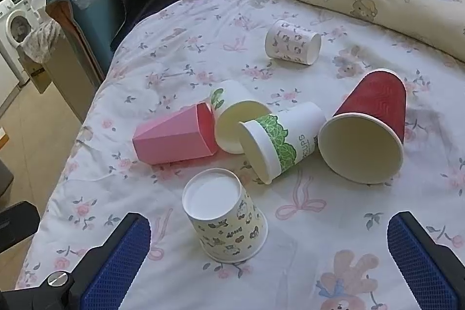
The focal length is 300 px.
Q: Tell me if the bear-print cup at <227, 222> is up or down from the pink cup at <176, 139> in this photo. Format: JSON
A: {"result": "down"}
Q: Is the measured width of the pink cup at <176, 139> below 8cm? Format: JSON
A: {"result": true}
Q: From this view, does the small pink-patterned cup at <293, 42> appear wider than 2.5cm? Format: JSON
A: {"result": true}
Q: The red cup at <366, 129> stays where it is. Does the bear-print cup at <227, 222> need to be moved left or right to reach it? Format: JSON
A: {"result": "right"}
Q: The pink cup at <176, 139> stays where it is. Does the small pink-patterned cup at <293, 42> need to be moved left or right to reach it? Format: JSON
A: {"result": "left"}
